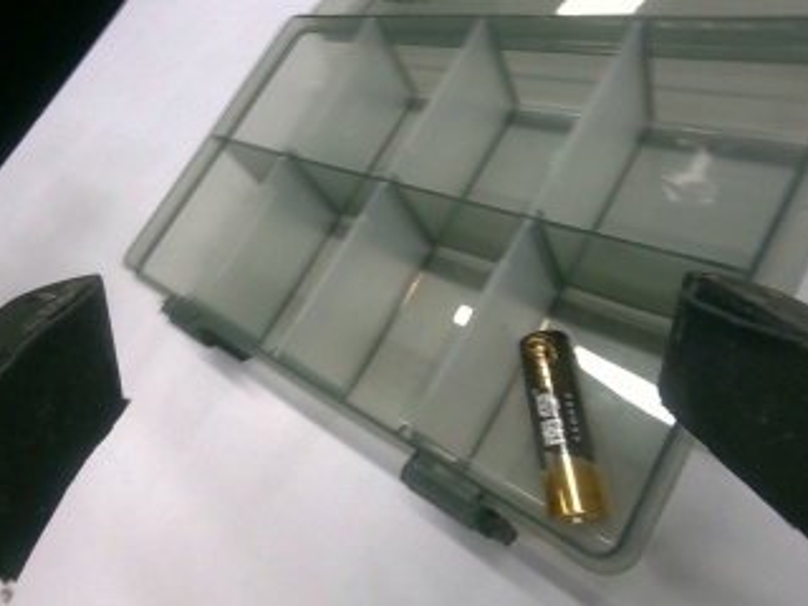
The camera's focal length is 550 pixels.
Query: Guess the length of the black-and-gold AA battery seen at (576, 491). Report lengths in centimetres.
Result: 4.8 cm
